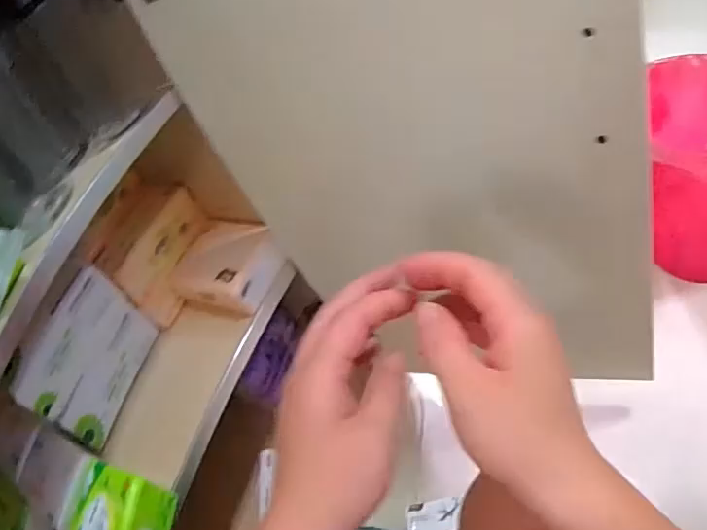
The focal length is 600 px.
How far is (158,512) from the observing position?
0.512 m

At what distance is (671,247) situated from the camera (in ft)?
2.551

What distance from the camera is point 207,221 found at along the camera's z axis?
69.6cm

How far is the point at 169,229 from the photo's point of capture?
26.29 inches

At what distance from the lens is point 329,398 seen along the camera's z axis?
0.906 feet

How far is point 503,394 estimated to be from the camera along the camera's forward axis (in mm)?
245

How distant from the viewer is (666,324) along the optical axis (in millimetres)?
818

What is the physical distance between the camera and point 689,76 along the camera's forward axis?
72.6 centimetres

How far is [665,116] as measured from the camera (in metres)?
0.763
